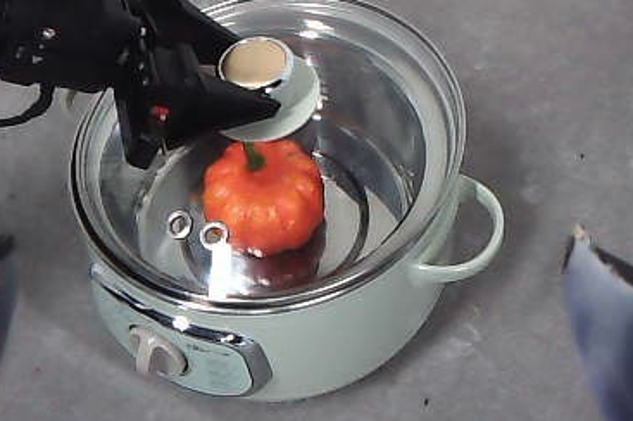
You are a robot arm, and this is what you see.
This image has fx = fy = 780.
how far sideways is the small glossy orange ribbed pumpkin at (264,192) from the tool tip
Left: 18 mm

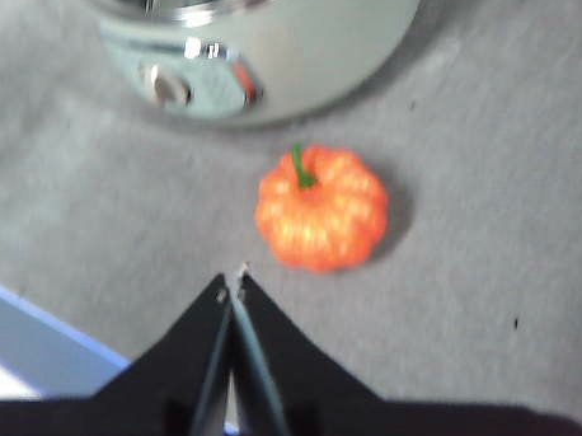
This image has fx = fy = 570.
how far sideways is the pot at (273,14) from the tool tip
Right: 25 mm

